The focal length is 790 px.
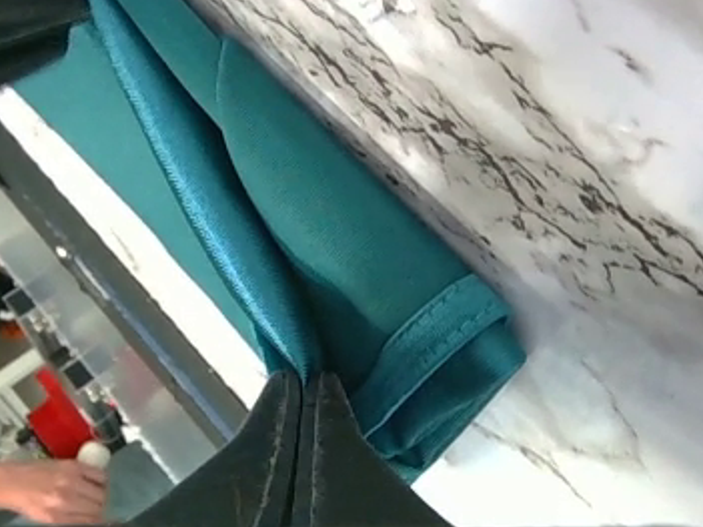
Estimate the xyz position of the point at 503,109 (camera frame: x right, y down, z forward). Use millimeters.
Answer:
(21, -21, 110)

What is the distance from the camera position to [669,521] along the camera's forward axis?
0.460 feet

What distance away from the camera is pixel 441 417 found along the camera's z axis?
5.87 inches

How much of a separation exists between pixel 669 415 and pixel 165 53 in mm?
116

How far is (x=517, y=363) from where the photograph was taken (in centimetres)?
14.2

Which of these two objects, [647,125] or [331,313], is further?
[331,313]

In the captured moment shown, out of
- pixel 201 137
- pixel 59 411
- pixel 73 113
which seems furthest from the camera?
pixel 59 411

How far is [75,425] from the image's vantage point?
44.75 inches

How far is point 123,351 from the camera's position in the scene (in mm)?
566

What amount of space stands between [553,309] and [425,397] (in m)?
0.031

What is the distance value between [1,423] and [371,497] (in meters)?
2.309

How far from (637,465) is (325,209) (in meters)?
0.072

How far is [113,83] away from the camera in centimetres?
18.9

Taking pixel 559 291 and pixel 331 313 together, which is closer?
pixel 559 291

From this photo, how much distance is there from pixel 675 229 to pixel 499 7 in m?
0.036

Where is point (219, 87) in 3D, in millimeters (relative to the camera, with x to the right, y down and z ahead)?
(-26, -34, 153)

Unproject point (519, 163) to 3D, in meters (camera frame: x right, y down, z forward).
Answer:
(0.024, -0.014, 0.115)

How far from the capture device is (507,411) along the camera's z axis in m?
0.164

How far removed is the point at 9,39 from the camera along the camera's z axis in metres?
0.164

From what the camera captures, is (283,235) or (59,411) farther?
(59,411)

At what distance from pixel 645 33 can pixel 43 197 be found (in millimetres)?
423

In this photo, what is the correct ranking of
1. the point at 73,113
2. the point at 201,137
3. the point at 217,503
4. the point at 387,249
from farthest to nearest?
1. the point at 73,113
2. the point at 201,137
3. the point at 387,249
4. the point at 217,503

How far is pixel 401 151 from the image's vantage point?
5.38 inches
